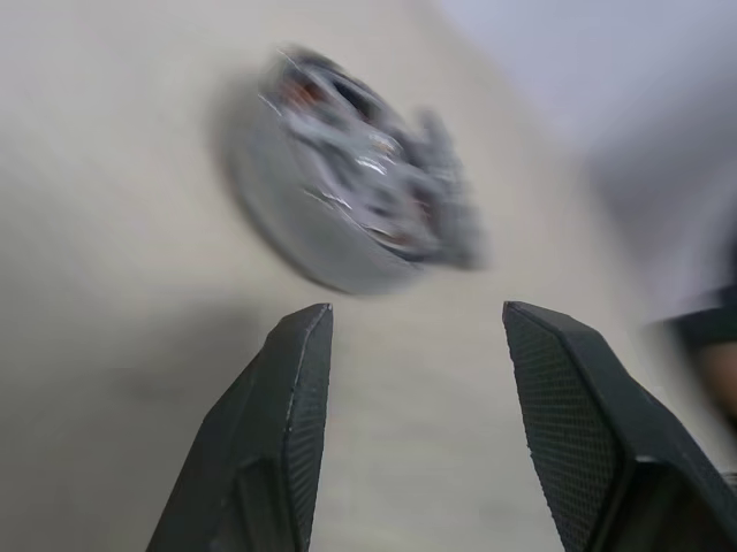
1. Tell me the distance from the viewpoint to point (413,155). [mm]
212
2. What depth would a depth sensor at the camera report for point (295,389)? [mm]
68
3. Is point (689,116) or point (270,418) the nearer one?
point (270,418)
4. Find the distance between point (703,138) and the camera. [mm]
912
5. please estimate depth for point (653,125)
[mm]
911
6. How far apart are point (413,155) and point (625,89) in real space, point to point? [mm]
888
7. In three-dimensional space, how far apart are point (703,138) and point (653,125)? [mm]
105
